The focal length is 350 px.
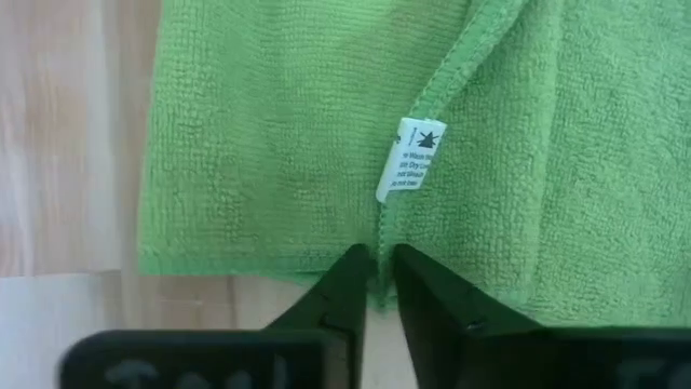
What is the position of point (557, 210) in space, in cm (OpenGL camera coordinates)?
(6.9, -0.5, -11.3)

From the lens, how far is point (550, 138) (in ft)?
0.37

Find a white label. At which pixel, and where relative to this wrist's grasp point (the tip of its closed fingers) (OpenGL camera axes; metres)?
(410, 157), offset (0.008, 0.030, 0.006)

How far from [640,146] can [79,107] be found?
0.18 metres

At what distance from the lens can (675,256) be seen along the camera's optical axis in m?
0.12

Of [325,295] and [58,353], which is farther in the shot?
[58,353]

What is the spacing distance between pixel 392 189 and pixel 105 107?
0.09m

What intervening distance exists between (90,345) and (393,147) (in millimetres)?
83

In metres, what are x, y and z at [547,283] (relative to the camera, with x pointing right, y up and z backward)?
(0.065, -0.028, -0.113)

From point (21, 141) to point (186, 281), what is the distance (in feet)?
0.22

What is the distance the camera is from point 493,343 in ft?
0.16

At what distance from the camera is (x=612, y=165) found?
114mm

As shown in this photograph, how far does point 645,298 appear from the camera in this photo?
11.6 centimetres

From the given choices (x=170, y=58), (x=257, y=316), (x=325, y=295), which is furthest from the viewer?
(x=257, y=316)

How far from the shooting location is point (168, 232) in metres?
0.10

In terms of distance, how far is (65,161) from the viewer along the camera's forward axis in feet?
0.36

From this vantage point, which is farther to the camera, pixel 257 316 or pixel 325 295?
pixel 257 316

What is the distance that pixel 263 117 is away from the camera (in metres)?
0.10
